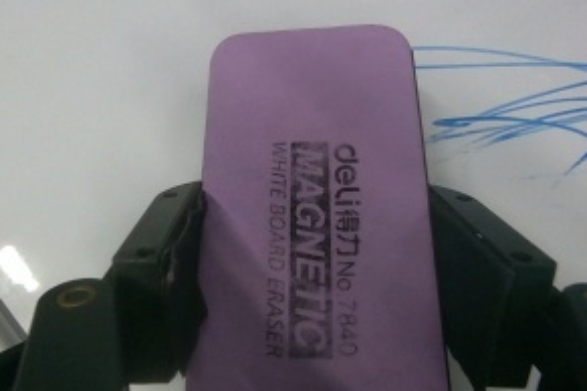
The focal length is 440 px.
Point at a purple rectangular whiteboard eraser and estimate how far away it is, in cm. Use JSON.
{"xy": [319, 357], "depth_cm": 7.7}
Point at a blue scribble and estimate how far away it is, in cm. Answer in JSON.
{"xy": [507, 121], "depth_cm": 13.0}
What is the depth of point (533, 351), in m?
0.07
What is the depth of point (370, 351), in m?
0.08
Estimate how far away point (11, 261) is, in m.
0.13
